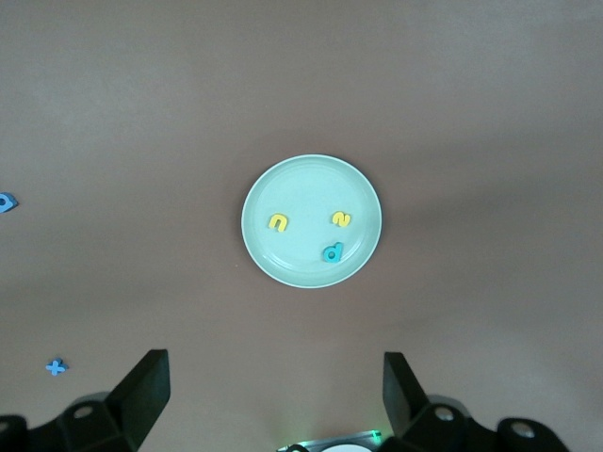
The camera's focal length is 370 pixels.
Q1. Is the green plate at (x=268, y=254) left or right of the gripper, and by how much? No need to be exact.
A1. Left by 4 cm

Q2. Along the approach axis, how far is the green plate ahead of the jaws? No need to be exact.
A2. About 38 cm

